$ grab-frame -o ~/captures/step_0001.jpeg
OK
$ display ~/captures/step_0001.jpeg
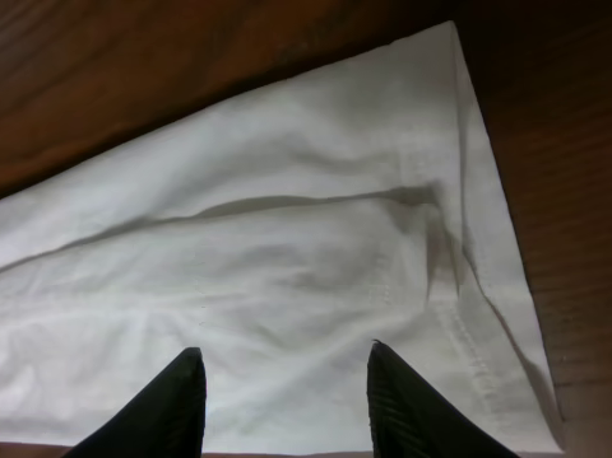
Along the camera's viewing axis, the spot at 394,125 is 156 millimeters out.
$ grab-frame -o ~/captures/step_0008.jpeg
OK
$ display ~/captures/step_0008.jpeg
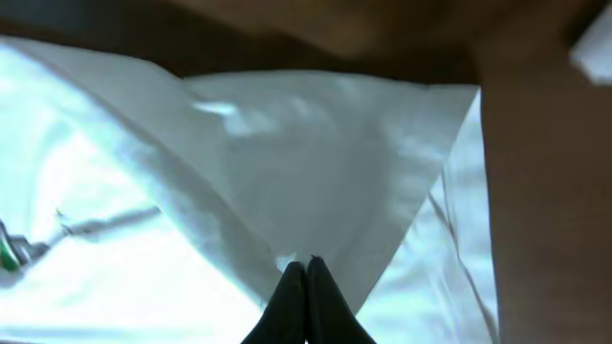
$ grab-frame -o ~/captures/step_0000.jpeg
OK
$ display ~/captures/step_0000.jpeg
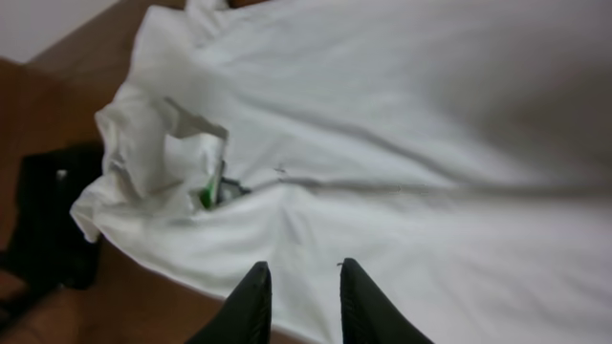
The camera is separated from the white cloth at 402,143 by 242 millimeters.
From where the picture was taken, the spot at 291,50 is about 318 millimeters away.
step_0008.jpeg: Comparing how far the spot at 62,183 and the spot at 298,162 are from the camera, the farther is the spot at 62,183.
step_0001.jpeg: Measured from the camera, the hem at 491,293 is 163 millimeters away.
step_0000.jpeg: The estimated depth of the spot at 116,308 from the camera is 413 millimeters.
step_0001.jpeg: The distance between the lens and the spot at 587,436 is 172 millimeters.
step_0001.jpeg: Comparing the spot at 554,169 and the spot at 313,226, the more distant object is the spot at 313,226.
